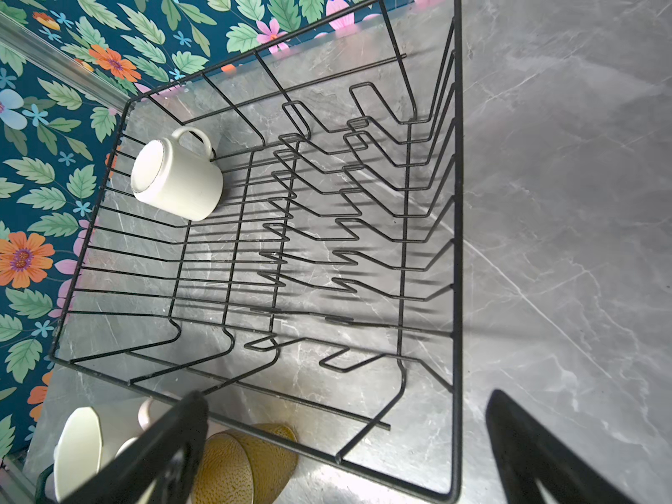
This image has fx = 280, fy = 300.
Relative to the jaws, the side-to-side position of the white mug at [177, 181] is 20.3 centimetres to the left.
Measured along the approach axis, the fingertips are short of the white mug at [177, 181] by 28.5 centimetres.
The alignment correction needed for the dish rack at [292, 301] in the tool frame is 5.6 centimetres to the left and 12.0 centimetres down.
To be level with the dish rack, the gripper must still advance 21.2 centimetres.
